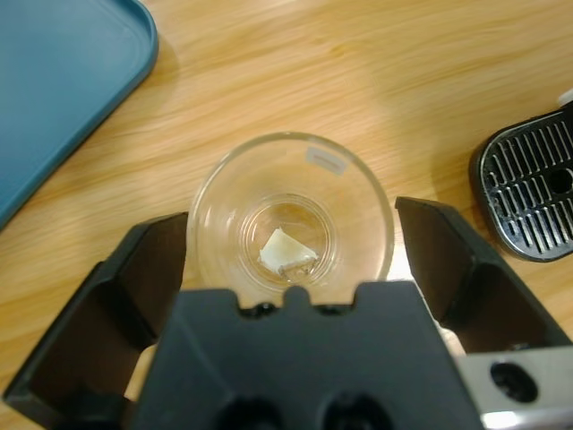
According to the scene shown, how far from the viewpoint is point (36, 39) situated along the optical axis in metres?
0.174

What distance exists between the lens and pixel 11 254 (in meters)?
0.165

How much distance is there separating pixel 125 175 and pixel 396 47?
206 millimetres

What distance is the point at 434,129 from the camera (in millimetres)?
185

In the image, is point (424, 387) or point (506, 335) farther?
point (506, 335)

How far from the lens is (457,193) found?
7.18 inches

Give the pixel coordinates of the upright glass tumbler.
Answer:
(291, 215)

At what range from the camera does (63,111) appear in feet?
0.562

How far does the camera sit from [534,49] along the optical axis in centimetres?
19.4

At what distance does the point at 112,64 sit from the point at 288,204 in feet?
0.497

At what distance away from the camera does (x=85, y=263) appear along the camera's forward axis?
0.167m

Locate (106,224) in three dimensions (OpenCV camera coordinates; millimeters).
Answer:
(-118, -5, 169)

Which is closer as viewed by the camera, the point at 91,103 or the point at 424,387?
the point at 424,387

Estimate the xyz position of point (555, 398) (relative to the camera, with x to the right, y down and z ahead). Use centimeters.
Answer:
(4.4, 2.8, 4.2)

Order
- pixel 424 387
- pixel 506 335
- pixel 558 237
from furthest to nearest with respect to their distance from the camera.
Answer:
pixel 558 237
pixel 506 335
pixel 424 387

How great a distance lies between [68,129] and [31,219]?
62 millimetres

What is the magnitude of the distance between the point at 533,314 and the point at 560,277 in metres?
0.181

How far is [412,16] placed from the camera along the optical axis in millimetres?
191
